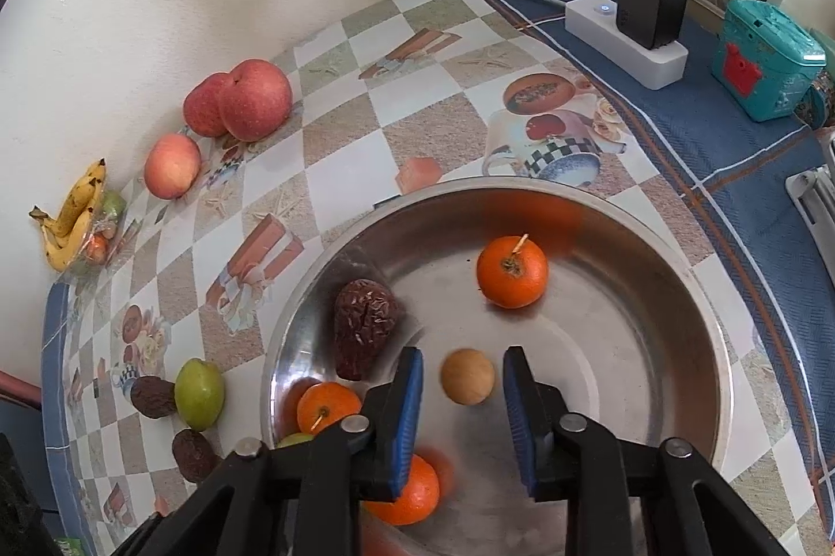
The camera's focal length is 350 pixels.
the dark wrinkled fruit seen at x=366, y=311 real width - 0.03 metres
the dark wrinkled fruit seen at x=366, y=311 distance from the white power strip seen at x=590, y=18 - 0.28 metres
estimated 3D distance, the steel bowl seen at x=622, y=329 to the green fruit seen at x=200, y=384 - 0.26 metres
the white power strip seen at x=590, y=18 distance from viewpoint - 0.23 metres
